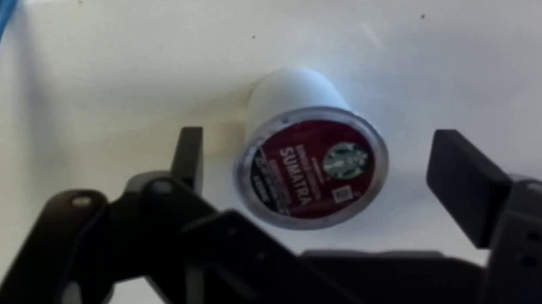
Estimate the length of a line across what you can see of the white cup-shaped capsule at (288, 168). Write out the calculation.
Actual size ≈ 4.8 cm
Edges: (248, 208), (349, 110)
Size in pixels = √((349 − 248)² + (208 − 110)²) = 141 px
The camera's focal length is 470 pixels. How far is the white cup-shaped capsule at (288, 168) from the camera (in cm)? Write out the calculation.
Depth = focal length × actual size / size in pixels = 470 × 4.8 / 141 = 16.0 cm
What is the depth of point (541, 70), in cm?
18.8
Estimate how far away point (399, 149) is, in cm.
20.5
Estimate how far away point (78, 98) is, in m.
0.193
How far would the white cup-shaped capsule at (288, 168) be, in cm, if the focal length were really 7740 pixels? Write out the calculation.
Depth = focal length × actual size / size in pixels = 7740 × 4.8 / 141 = 263.5 cm
